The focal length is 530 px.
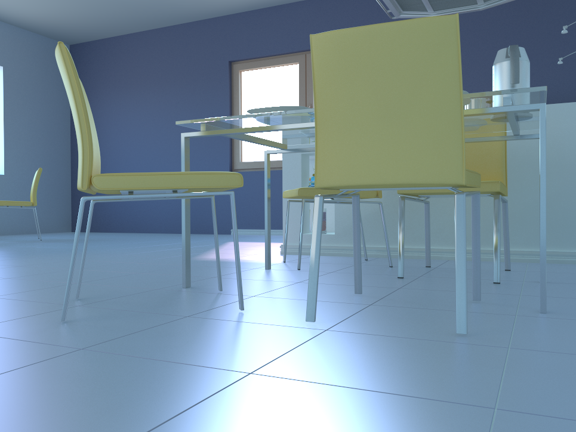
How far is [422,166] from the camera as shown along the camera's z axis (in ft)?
3.96

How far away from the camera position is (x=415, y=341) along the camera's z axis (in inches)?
43.5

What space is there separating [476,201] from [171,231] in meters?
5.25

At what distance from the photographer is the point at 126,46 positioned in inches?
262

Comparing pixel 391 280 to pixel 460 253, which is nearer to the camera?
pixel 460 253

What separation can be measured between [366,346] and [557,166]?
204 cm

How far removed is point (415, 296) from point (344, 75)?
771 mm

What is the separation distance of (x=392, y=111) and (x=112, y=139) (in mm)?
6131

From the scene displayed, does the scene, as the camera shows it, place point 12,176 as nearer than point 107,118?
Yes

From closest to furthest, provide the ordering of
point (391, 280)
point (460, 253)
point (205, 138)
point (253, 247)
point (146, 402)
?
point (146, 402)
point (460, 253)
point (391, 280)
point (253, 247)
point (205, 138)

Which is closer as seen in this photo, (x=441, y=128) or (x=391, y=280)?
(x=441, y=128)

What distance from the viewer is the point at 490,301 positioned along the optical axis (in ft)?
5.20

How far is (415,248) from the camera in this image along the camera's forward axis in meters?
2.94

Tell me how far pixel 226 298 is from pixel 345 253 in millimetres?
1534

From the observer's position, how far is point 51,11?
5873 mm

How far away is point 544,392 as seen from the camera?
2.60 ft

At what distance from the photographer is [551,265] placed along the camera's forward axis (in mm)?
2572

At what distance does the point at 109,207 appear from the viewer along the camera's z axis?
6.81m

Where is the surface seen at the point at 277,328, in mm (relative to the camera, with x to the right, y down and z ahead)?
(-25, 263, 1238)

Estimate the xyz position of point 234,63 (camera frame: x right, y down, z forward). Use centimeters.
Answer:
(-61, -175, 606)

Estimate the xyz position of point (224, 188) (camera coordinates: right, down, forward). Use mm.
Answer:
(-178, -77, 1493)

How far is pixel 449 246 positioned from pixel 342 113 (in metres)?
1.81

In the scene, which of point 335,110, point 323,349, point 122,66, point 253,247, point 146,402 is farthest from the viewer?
point 122,66
